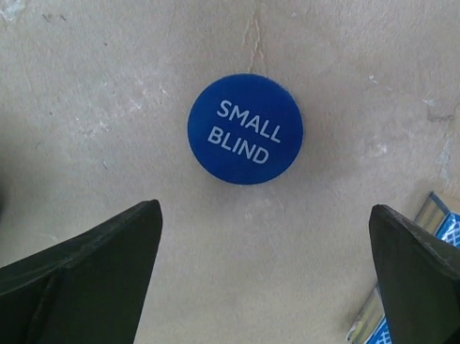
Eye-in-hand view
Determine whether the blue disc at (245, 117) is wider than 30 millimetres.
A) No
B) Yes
B
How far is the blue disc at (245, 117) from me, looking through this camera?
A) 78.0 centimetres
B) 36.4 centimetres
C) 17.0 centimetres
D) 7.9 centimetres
C
